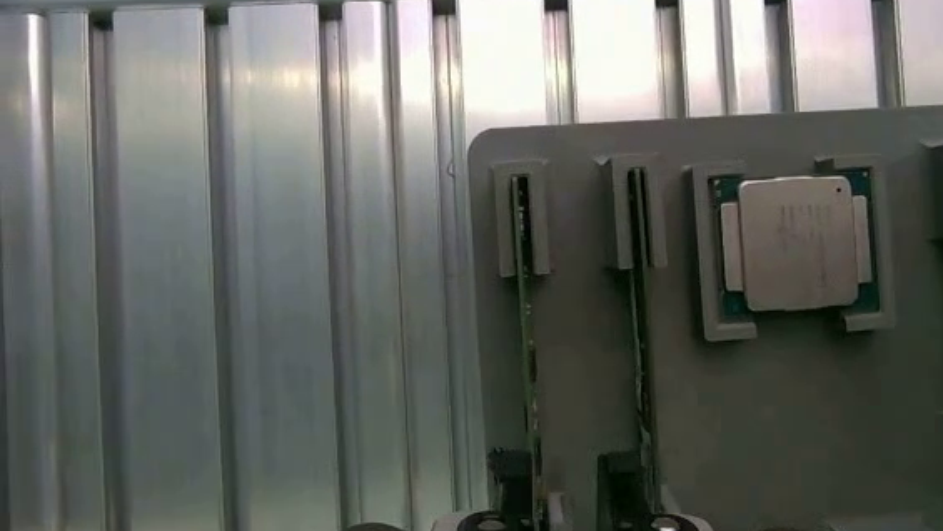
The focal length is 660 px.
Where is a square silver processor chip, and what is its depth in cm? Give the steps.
Pixel: (798, 242)
Endpoints: (794, 177), (803, 310)
Span in pixels = sqrt((803 - 794)^2 + (310 - 177)^2) = 133 px
Physical span: about 4.3 cm
Distance from the camera = focal length * physical span / span in pixels = 660 * 4.3 / 133 = 21.3 cm
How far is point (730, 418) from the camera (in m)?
0.223
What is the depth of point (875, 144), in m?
0.230
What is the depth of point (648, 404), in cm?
20.3
